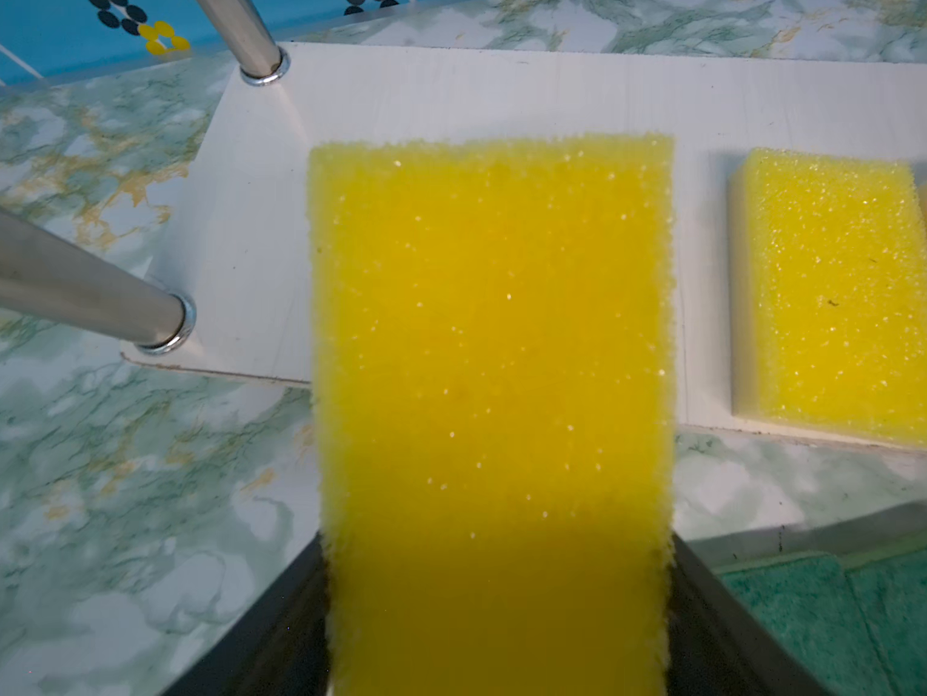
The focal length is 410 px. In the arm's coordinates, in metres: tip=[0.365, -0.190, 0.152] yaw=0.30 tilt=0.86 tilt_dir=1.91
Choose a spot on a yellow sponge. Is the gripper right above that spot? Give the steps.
Yellow sponge: at (491, 378)
Spot straight below the gripper: (490, 541)
Error right in the picture ≈ 0.003 m
Error up in the picture ≈ 0.029 m
Picture right, in the arm's axes = (cos(yaw), sin(yaw)) = (cos(0.30), sin(0.30)) = (0.955, 0.296)
Picture up, in the arm's axes = (-sin(yaw), cos(yaw)) = (-0.296, 0.955)
Move = error right · picture right + error up · picture up = 0.003 · (0.955, 0.296) + 0.029 · (-0.296, 0.955) = (-0.006, 0.029) m
Target = tip + move = (0.365, -0.190) + (-0.006, 0.029) = (0.359, -0.161) m
Length of the move = √((-0.006)² + 0.029²) = 0.030 m
Lined up (within 0.02 m)? 0.030 ≥ 0.02, so no
